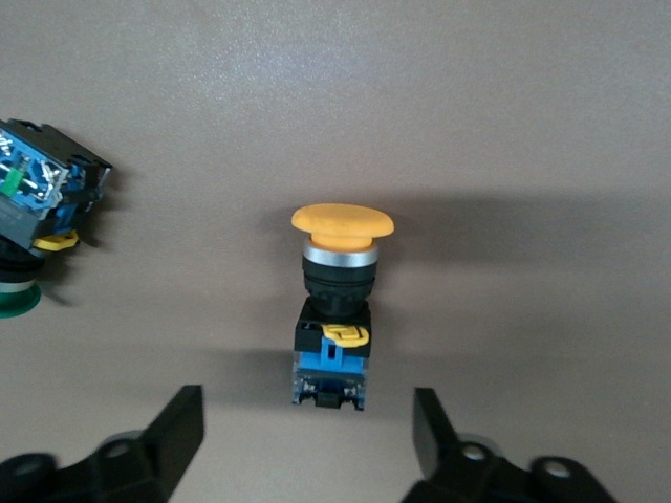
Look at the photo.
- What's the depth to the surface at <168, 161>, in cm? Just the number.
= 17.2
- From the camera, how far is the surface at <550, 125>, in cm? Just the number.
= 15.7
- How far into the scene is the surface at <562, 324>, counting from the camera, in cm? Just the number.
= 17.8
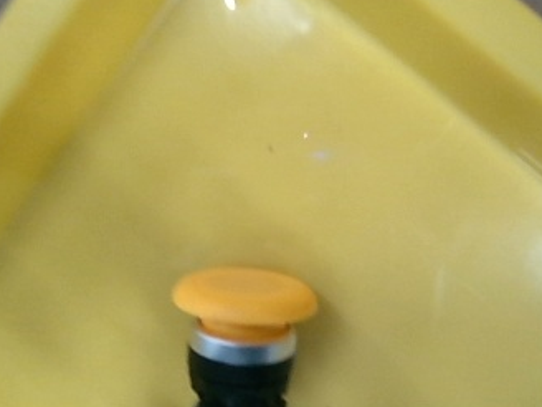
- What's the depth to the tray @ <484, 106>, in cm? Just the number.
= 17.2
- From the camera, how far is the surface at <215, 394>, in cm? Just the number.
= 16.6
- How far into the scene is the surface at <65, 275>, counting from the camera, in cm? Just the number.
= 19.8
